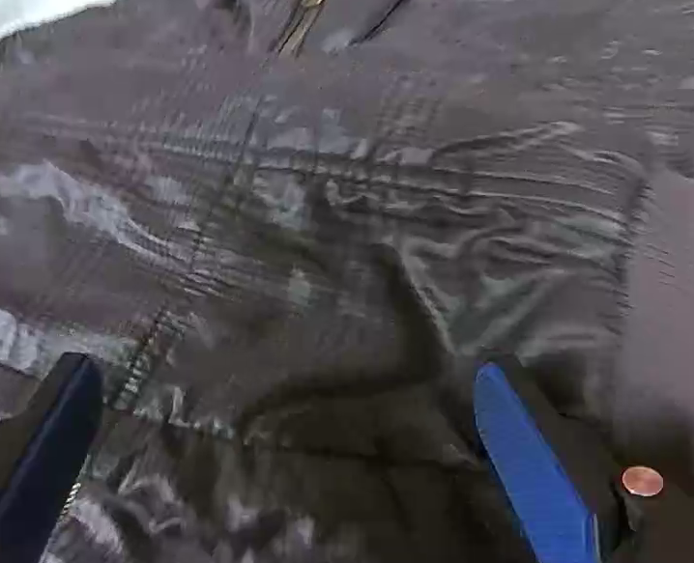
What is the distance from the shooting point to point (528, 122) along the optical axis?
180mm

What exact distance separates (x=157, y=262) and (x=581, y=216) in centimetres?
12.1

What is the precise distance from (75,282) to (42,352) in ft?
0.081

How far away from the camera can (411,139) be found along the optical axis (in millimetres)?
182

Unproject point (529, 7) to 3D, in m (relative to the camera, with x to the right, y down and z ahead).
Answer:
(0.078, -0.110, 0.220)

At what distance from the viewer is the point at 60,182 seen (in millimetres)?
195

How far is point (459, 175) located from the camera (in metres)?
0.169

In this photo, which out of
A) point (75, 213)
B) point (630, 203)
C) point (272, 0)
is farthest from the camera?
point (272, 0)

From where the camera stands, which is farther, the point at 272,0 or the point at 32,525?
the point at 272,0

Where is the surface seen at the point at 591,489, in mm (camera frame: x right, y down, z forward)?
(36, 31, 78)

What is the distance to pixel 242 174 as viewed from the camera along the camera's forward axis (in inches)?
7.29

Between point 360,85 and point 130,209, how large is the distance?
9.1 centimetres

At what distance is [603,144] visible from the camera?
16.9 centimetres

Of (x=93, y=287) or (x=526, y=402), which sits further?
(x=93, y=287)

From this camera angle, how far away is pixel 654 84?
7.23 inches

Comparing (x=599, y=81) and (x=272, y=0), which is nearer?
(x=599, y=81)

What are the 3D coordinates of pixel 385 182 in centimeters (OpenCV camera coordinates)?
(1.1, -2.9, 17.3)

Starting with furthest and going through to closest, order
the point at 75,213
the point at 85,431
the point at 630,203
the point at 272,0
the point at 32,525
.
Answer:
1. the point at 272,0
2. the point at 75,213
3. the point at 630,203
4. the point at 85,431
5. the point at 32,525

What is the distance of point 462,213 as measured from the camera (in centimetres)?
16.3

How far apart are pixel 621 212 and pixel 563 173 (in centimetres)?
2.1

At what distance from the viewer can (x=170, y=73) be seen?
21.9 cm

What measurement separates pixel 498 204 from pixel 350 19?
0.130 metres

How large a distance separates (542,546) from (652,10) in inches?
8.38
